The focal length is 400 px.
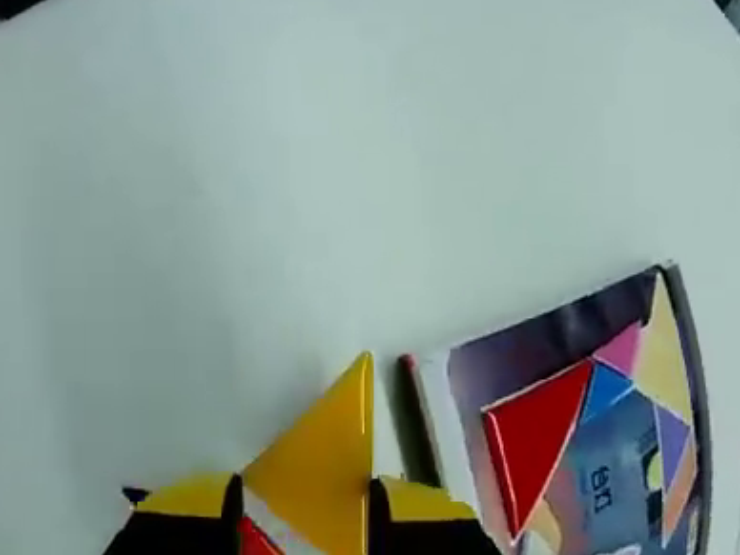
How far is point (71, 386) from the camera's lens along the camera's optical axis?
0.14 m

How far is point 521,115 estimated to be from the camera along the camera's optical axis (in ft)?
0.67

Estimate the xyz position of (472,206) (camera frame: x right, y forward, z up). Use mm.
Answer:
(49, 185, 33)

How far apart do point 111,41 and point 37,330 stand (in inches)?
7.10

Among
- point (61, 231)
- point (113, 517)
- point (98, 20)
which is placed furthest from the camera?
point (98, 20)

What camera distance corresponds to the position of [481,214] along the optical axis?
18.5 cm

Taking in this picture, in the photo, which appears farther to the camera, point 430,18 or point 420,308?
point 430,18

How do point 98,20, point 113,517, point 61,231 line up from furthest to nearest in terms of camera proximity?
point 98,20
point 61,231
point 113,517

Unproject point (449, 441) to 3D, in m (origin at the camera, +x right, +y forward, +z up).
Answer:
(0.030, 0.136, -0.059)

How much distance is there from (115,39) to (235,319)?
0.20 m

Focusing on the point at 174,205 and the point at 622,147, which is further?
the point at 622,147

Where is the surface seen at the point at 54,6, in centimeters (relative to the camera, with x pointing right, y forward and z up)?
(-22.8, 18.4, 21.6)

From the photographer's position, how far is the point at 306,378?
157 millimetres

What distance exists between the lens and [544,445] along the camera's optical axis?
0.14 m

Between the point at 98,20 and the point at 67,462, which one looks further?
the point at 98,20

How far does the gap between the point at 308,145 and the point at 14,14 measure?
300 mm

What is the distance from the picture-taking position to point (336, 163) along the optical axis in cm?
17.9

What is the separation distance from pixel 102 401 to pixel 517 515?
0.18 metres

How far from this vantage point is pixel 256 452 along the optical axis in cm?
14.7

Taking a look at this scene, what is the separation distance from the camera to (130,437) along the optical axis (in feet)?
0.45

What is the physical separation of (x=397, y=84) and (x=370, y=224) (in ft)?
0.27

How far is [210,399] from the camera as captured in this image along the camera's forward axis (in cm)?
14.9

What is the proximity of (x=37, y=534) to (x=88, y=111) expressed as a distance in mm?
229
